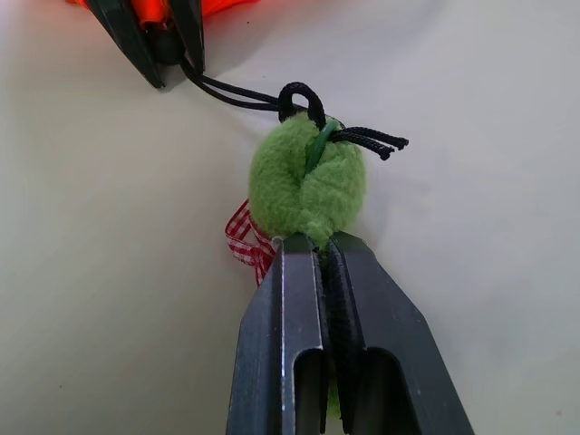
Tell me the distance between the camera and the spot at (433, 24). Report lengths in centimeters. Answer in a sentence.
Looking through the camera, the spot at (433, 24) is about 15.6 centimetres away.

how about the spot at (138, 91), is it farther than 7.6 centimetres from the camera
yes

So which is further, the spot at (368, 249) or the spot at (257, 57)? Answer in a sentence.
Of the spot at (368, 249) and the spot at (257, 57), the more remote from the camera is the spot at (257, 57).

the depth at the spot at (175, 24) (centimeters)? Answer in a sentence.
Looking through the camera, the spot at (175, 24) is about 13.2 centimetres away.

Checking: how far is the spot at (241, 135) from my camera right now (centimeters)? Answer in a sentence.
Seen from the camera, the spot at (241, 135) lies at a depth of 13.0 centimetres.

In this picture, how far from the camera is the spot at (474, 321) (centimeters)? Answer in a sentence.
Looking through the camera, the spot at (474, 321) is about 10.0 centimetres away.

How far is the spot at (433, 24) to the spot at (175, 24) (centimeters)? Answer in a sentence.
The 3D distance between the spot at (433, 24) and the spot at (175, 24) comes to 11.0 centimetres.

In the actual world, the spot at (138, 91) is how far from the spot at (368, 249) (centimeters)? Answer in a sentence.
The spot at (368, 249) lies at a distance from the spot at (138, 91) of about 11.5 centimetres.

